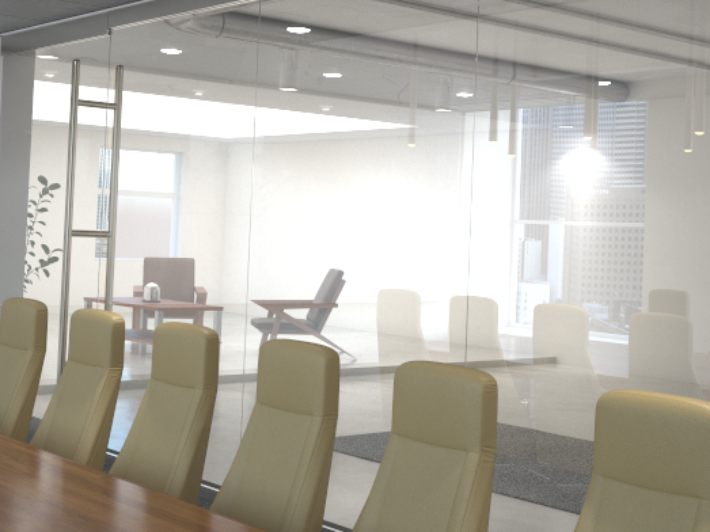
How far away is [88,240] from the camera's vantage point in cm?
955

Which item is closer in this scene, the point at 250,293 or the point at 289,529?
the point at 289,529

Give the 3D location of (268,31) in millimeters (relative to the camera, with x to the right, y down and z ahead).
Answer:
(-566, -1524, 7753)

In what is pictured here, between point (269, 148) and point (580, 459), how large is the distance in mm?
3027

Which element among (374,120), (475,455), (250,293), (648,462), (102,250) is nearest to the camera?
(648,462)

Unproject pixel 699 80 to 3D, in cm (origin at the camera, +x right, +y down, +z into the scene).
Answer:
(152, -82, 528)

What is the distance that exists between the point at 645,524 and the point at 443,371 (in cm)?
86

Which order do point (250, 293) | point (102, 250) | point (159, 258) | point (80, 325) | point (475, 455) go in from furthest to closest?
1. point (102, 250)
2. point (159, 258)
3. point (250, 293)
4. point (80, 325)
5. point (475, 455)

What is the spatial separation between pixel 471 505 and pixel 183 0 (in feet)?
18.3

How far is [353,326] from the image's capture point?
7.06m

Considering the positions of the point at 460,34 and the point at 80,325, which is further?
the point at 460,34

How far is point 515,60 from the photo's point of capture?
611 cm

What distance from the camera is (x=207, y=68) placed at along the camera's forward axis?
8294 millimetres

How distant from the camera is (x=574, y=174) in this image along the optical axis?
19.1ft

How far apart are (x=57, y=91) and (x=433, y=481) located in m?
7.00

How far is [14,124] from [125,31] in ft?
6.62

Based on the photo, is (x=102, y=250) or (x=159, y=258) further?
(x=102, y=250)

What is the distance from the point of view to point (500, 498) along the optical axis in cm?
618

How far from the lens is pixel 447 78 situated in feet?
21.3

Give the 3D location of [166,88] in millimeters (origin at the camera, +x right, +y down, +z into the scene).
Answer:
(-1375, -1291, 8704)

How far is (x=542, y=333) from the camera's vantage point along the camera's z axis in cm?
597

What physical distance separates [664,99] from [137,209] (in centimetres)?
468

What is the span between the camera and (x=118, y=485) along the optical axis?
4.35 meters
